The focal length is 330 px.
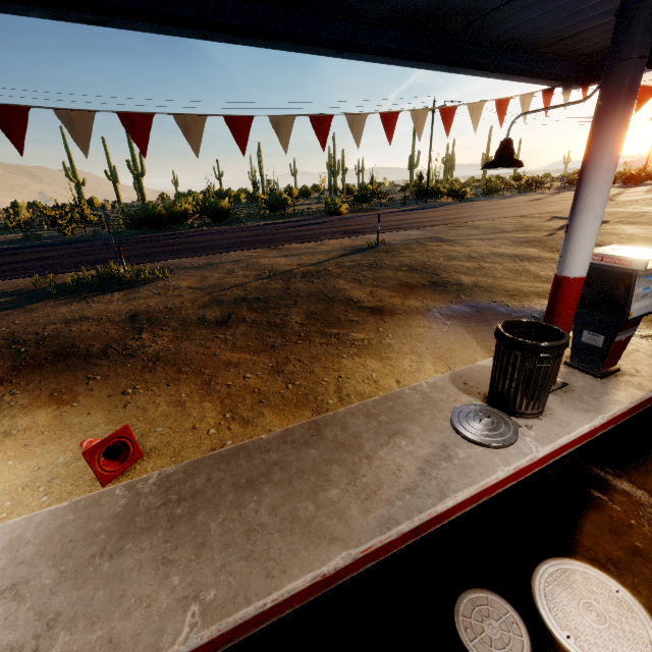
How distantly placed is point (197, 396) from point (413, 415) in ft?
8.98

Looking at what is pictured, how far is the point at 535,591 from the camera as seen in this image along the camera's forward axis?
2.19 meters

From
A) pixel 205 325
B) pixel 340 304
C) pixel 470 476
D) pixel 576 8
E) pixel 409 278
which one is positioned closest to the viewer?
pixel 470 476

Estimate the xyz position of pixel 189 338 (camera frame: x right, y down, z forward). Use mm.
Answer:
(-2441, 229, 5852)

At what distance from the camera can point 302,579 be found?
2127mm

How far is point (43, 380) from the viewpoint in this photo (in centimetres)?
468

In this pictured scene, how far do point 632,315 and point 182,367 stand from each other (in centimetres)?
584

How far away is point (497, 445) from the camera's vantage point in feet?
10.1

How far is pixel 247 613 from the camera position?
1.97 meters

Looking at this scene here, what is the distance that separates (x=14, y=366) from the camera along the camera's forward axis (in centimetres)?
509

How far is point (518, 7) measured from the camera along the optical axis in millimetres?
3639

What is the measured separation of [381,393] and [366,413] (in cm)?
73

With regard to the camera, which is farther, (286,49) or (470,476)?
(286,49)

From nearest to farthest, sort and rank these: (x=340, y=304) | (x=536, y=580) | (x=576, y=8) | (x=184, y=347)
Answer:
1. (x=536, y=580)
2. (x=576, y=8)
3. (x=184, y=347)
4. (x=340, y=304)

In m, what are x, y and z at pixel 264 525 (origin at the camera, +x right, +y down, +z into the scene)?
(-0.47, 1.51, 2.48)

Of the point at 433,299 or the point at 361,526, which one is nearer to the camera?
the point at 361,526

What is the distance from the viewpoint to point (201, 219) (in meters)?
24.9

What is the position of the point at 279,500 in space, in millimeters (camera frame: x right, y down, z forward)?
(-379, 1430, 2668)

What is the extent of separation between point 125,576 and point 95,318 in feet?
19.5

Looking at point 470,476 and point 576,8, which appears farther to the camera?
point 576,8

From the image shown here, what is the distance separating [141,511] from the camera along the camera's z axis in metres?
2.62

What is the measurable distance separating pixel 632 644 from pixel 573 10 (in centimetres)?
589

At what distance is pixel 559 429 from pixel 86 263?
13688 millimetres
